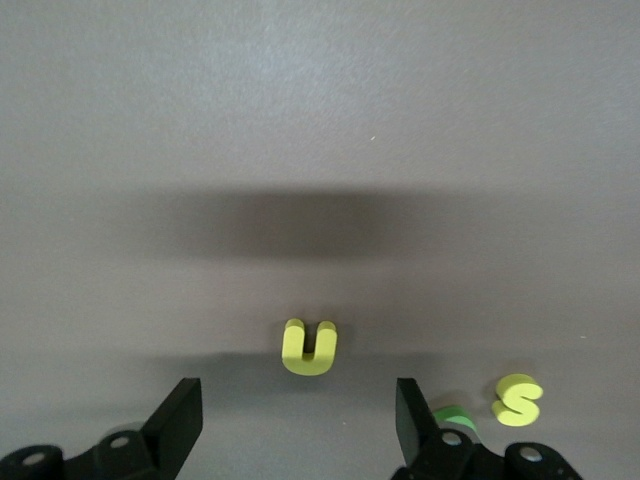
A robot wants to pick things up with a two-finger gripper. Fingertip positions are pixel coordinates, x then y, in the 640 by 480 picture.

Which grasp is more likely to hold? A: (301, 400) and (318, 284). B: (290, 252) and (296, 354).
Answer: A

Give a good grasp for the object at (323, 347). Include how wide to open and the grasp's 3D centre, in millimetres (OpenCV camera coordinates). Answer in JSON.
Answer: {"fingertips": [[258, 339], [358, 350]], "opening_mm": 46, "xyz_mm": [-6, 46, 176]}

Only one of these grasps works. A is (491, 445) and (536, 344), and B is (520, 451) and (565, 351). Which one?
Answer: A

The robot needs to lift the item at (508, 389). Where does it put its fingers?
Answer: [[476, 362], [547, 433]]

